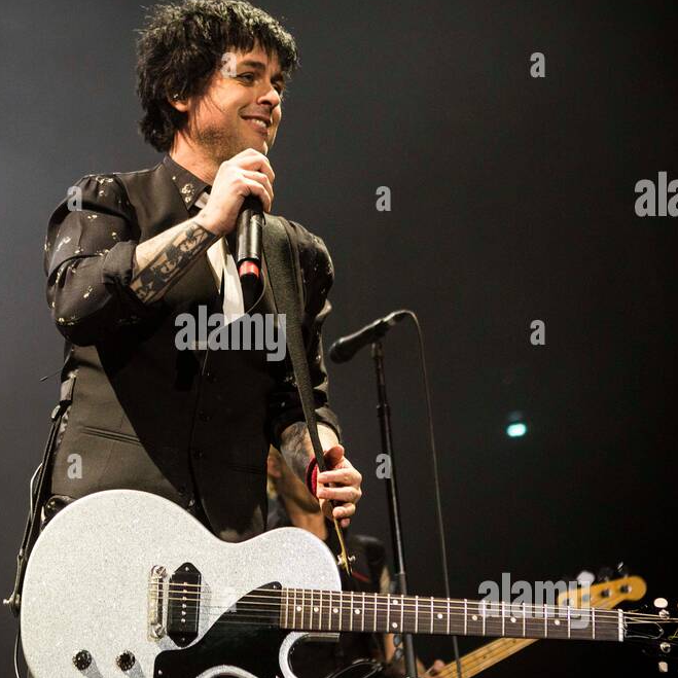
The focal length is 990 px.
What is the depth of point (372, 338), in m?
3.273
